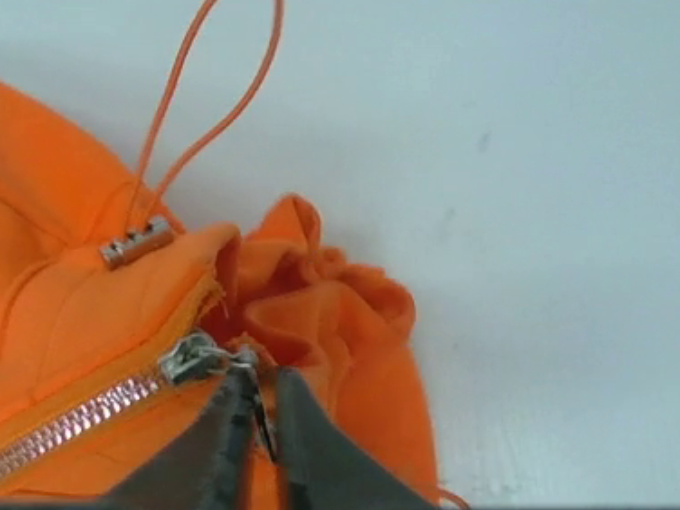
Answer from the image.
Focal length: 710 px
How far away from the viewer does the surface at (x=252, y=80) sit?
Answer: ~47.9 cm
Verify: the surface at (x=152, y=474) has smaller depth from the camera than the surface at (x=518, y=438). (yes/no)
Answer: Yes
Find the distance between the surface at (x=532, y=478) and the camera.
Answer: ~39.3 cm
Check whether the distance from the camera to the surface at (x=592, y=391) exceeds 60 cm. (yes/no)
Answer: No
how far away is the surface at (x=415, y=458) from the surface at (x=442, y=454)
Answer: ~3.8 cm
